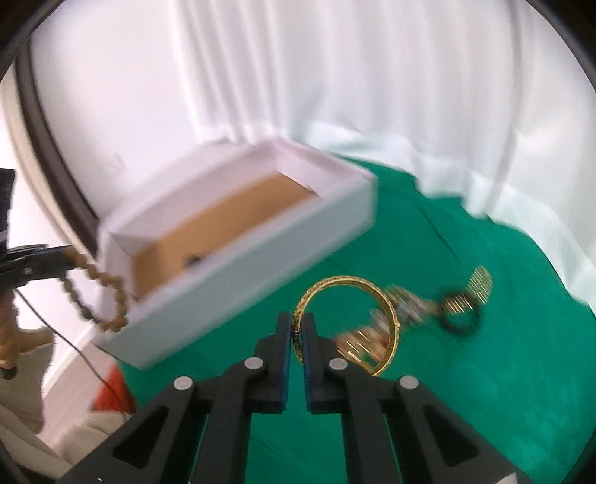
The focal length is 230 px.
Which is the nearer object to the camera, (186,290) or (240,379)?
(240,379)

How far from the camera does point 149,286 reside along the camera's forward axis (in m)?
0.385

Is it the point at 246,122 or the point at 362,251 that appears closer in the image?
the point at 362,251

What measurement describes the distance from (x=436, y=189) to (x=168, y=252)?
607mm

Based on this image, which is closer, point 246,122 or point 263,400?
point 263,400

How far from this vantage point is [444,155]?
367 mm

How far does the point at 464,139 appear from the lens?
32.6cm

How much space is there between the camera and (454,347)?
0.230 metres

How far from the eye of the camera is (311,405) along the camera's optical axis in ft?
0.215

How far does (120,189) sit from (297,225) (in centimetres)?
97.2

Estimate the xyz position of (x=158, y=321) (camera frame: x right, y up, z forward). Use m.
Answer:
(-0.180, -0.085, 0.253)

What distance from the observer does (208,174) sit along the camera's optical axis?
1.579ft

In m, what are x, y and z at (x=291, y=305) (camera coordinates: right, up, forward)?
(-0.004, -0.069, 0.322)

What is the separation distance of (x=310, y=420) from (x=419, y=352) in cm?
15.8

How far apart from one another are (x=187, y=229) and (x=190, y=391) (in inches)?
18.83

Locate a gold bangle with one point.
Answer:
[348,319]

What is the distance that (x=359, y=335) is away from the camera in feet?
0.873

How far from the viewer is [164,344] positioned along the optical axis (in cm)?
28.1
